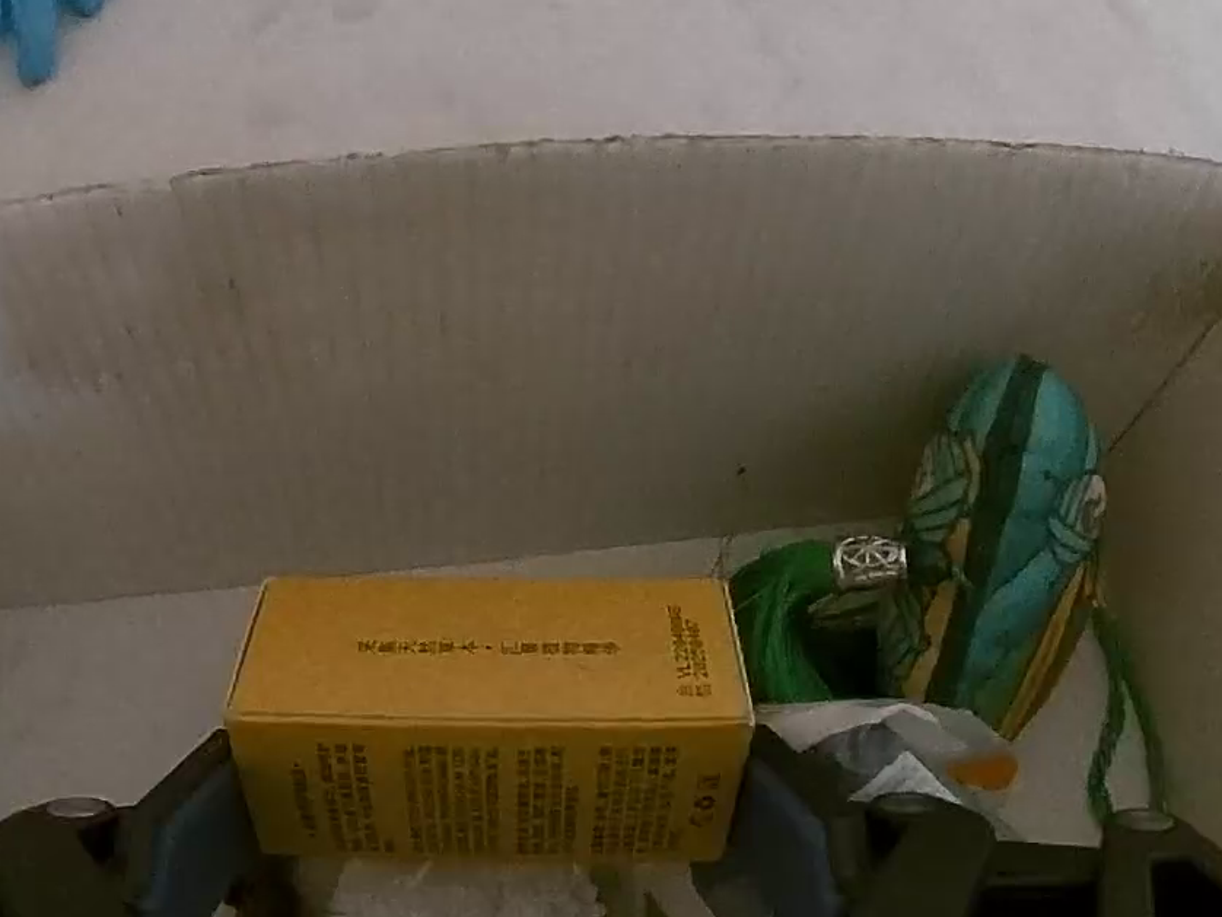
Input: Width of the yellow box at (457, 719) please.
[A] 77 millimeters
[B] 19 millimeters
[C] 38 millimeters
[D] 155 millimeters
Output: C
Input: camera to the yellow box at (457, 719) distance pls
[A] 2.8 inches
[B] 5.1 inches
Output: B
